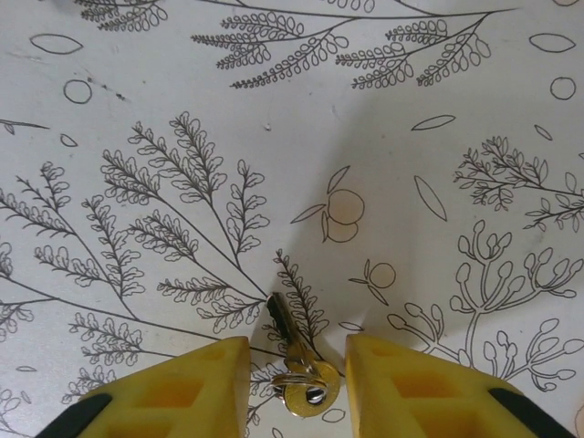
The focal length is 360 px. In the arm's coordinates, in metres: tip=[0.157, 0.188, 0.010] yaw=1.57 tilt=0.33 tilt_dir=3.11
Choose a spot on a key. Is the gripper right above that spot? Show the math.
Key: pixel (294, 360)
Where the gripper would land: (299, 354)
Offset right in the picture ≈ -0.002 m
Offset up in the picture ≈ -0.002 m
Picture right, in the arm's axes = (cos(yaw), sin(yaw)) = (cos(1.57), sin(1.57)) = (0.001, 1.000)
Picture up, in the arm's axes = (-sin(yaw), cos(yaw)) = (-1.000, 0.001)
Move = offset right × picture right + offset up × picture up = -0.002 × (0.001, 1.000) + (-0.002) × (-1.000, 0.001) = (0.002, -0.002) m
Target = tip + move = (0.157, 0.188) + (0.002, -0.002) = (0.159, 0.186) m
Distance to move = √(0.002² + (-0.002)²) = 0.003 m
Lined up (within 0.02 m)? 0.003 < 0.02, so yes
